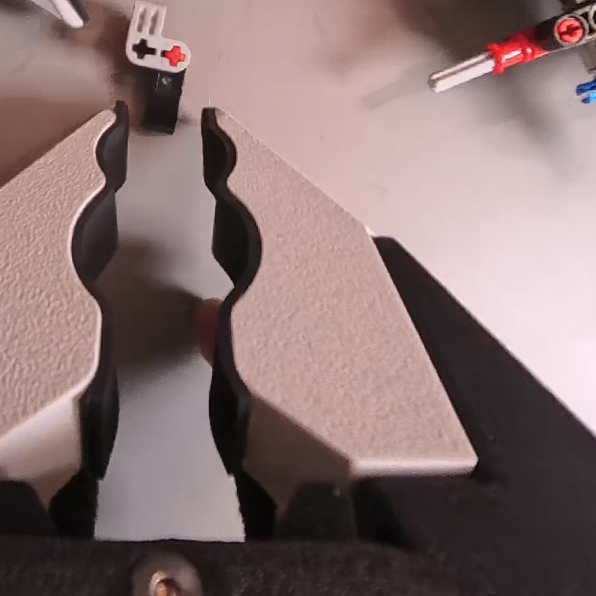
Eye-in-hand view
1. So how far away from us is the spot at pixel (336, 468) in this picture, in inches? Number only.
2.8
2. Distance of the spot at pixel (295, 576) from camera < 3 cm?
No
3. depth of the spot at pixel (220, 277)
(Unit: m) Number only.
0.158
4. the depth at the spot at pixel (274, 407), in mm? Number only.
73
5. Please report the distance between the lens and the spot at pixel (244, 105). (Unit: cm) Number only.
15.5
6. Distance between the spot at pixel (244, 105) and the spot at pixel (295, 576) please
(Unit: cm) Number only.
12.3
